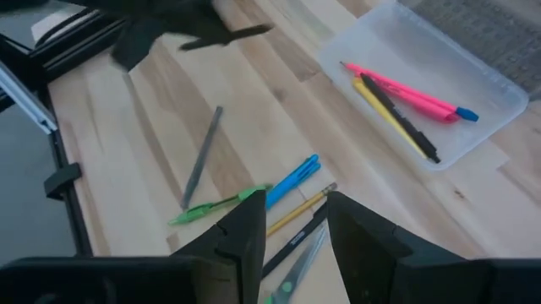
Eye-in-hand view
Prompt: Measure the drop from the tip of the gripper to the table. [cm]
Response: 22.8 cm.

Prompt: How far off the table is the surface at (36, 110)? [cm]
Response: 2.7 cm.

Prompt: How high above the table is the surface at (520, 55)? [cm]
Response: 0.0 cm.

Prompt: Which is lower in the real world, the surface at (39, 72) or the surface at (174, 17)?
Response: The surface at (39, 72).

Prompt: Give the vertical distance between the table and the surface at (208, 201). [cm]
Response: 0.0 cm.

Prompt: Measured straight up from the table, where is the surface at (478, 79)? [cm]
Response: 2.2 cm.

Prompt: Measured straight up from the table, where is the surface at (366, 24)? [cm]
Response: 2.0 cm.

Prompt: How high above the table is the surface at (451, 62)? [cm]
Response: 1.6 cm.

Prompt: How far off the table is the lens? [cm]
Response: 33.7 cm.

